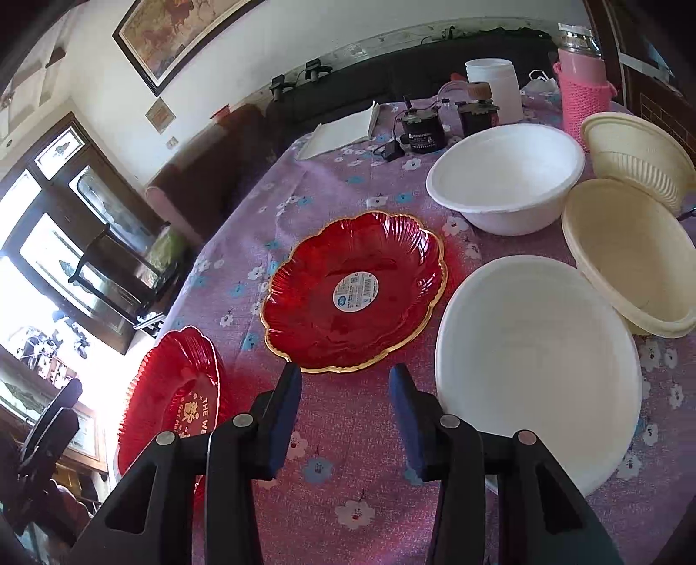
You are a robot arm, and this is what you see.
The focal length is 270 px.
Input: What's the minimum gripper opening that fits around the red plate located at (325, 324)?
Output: 16.1 centimeters
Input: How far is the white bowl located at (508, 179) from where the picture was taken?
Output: 21.1 centimeters
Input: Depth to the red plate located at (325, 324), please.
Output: 23.2 centimeters
